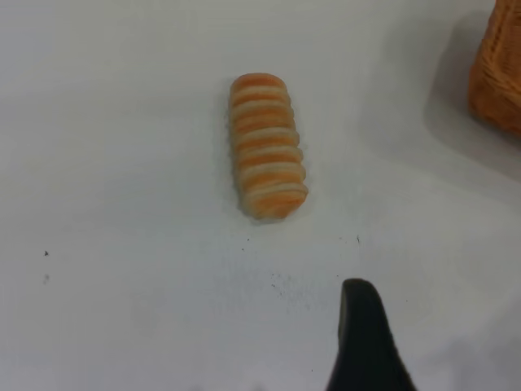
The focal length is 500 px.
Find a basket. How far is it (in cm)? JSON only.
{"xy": [494, 83], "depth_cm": 47.8}
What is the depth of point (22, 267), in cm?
41.7
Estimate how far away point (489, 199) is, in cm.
50.2
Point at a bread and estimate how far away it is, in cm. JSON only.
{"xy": [270, 173], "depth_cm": 44.0}
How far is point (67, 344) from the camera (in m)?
0.40
